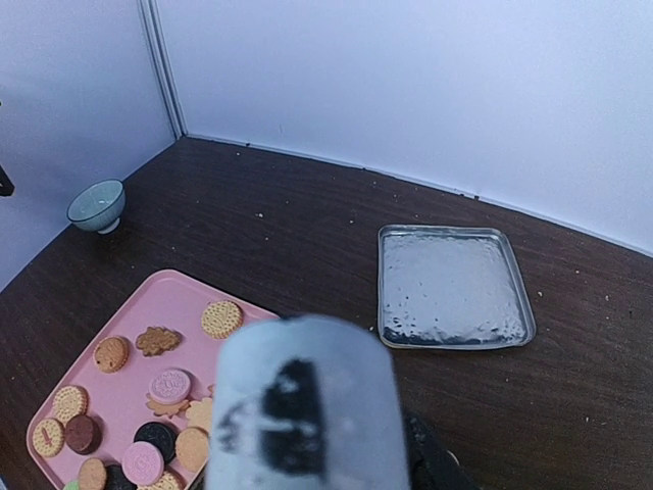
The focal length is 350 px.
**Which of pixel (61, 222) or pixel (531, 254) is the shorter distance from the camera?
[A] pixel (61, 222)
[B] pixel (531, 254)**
B

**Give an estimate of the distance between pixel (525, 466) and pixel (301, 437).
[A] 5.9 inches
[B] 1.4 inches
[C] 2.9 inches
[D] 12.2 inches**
D

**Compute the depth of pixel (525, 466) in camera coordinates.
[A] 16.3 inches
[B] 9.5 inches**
B

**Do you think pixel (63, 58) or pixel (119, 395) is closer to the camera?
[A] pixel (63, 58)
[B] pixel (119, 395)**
B

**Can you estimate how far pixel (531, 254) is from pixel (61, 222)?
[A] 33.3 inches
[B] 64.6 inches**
A

